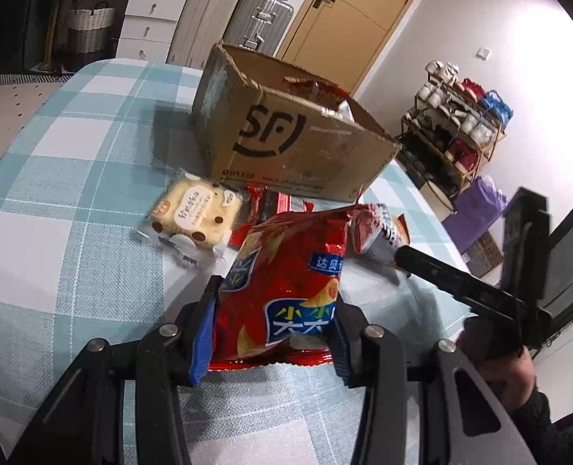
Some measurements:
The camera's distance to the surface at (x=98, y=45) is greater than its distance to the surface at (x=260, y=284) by 0.93 meters.
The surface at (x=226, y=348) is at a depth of 0.09 meters.
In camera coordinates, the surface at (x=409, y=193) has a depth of 0.50 meters.
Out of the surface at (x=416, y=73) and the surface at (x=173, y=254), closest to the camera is the surface at (x=173, y=254).
